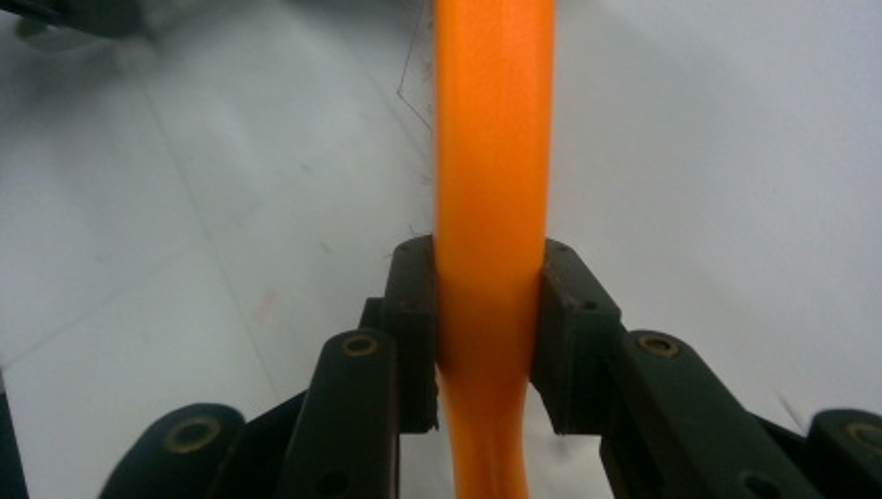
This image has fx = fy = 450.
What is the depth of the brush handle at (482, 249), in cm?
9.0
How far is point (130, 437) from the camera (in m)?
0.171
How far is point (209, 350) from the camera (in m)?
0.173
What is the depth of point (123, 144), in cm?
20.4
